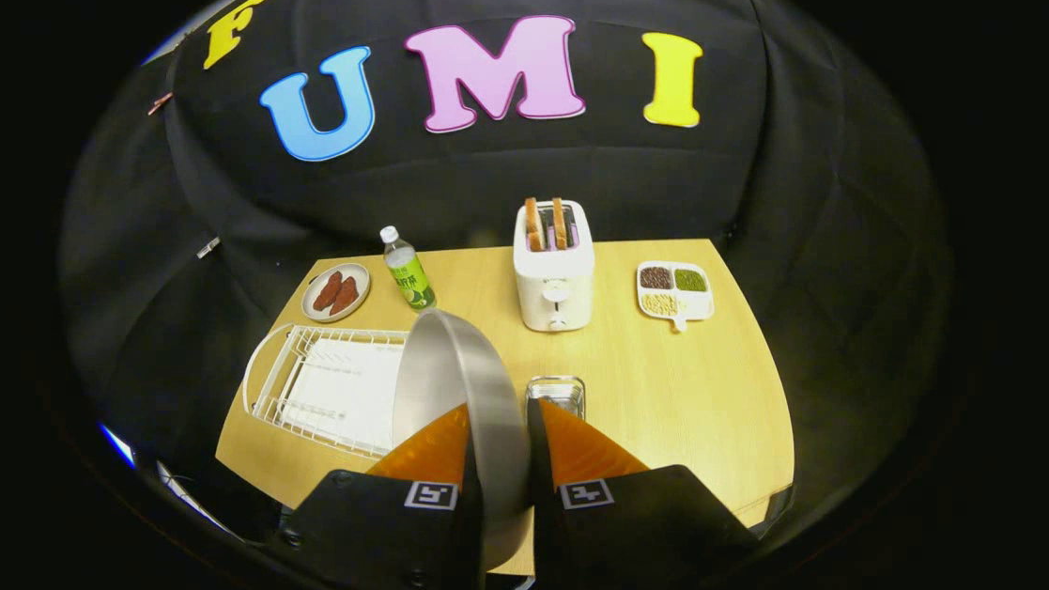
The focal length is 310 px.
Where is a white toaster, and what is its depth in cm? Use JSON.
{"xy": [553, 277], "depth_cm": 41.4}
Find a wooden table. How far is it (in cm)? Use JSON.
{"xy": [689, 389], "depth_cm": 38.3}
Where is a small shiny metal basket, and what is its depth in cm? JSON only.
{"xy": [556, 392], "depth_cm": 37.9}
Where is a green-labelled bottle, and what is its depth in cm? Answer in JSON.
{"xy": [408, 270], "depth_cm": 50.9}
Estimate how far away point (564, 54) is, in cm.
44.0
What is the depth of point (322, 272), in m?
0.74
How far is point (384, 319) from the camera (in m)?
0.58
